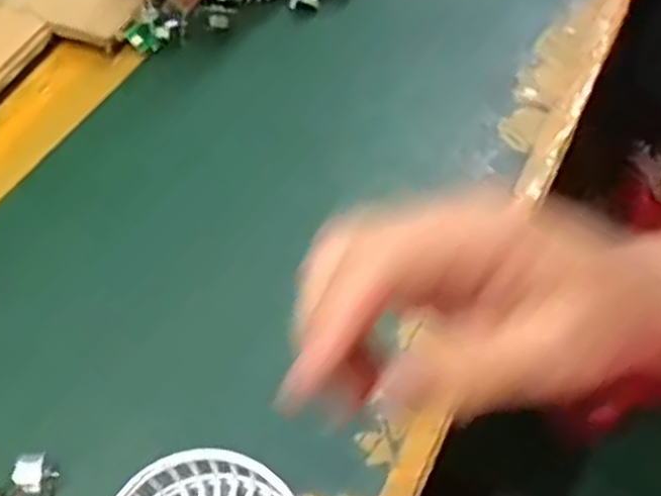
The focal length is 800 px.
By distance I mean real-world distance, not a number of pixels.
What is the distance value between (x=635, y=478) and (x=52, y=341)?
43.3cm

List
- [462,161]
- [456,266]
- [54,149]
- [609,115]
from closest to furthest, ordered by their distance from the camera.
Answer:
[456,266], [462,161], [54,149], [609,115]

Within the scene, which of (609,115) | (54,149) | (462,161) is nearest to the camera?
(462,161)

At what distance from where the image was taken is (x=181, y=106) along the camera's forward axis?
0.617 m

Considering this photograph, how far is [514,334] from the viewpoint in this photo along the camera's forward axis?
21.4cm

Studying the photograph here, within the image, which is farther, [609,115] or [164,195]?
[609,115]

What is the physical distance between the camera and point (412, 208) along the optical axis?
0.726 ft

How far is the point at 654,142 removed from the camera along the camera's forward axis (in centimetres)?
88.9

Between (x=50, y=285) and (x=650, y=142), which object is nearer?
(x=50, y=285)

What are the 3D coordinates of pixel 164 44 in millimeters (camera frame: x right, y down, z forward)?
(-127, -155, 601)

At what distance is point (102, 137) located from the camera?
0.609 meters

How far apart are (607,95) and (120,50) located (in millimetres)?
552

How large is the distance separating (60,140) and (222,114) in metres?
0.127

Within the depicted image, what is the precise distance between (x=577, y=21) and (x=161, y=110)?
334 mm

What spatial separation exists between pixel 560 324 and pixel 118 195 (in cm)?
46.5

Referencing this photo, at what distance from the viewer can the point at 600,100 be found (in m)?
0.901

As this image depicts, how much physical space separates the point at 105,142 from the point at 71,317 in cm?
13.9

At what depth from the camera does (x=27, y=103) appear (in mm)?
590

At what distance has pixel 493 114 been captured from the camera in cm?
55.7

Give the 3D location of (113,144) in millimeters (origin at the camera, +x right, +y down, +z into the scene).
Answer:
(-170, -81, 613)

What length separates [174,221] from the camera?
2.060 ft

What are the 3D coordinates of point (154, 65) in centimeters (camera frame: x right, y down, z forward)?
(-13.6, -14.1, 60.6)

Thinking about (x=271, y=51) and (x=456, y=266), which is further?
(x=271, y=51)
